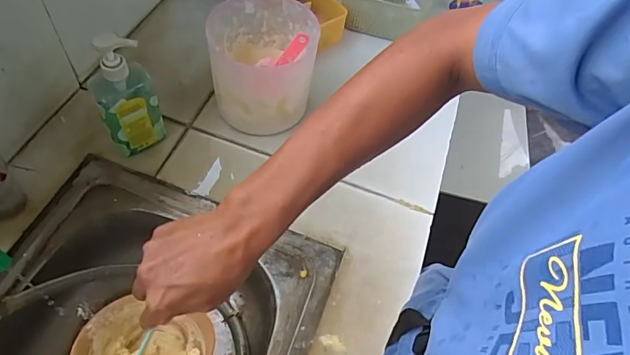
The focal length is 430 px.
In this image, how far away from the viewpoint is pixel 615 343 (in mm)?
211

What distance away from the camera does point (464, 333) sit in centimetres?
34.6

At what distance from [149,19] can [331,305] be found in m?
0.593

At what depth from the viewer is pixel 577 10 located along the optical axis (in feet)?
0.907

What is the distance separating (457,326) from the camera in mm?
359

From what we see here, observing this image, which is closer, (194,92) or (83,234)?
(83,234)

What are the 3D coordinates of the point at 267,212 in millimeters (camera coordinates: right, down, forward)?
(-38, 28, 345)

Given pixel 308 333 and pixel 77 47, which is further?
pixel 77 47

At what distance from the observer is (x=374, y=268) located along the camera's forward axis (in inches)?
23.05

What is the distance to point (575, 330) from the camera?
0.234m

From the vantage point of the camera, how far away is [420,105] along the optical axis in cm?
37.2

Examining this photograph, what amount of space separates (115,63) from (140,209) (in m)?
0.208

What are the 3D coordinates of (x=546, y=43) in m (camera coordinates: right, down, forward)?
(0.145, -0.085, 0.285)

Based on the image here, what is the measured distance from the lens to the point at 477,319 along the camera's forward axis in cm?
34.0

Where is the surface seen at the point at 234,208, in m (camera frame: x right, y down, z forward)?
(-0.066, 0.025, 0.346)

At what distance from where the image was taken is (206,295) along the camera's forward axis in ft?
1.121

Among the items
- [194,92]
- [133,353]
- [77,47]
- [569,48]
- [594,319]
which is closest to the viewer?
[594,319]

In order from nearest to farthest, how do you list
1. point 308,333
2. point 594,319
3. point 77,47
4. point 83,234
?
point 594,319
point 308,333
point 83,234
point 77,47

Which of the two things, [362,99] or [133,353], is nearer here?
[362,99]

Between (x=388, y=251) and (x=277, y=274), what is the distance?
155mm

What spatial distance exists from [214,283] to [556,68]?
11.15 inches

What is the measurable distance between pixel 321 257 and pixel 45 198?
1.313 feet

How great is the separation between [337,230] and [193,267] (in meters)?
0.299
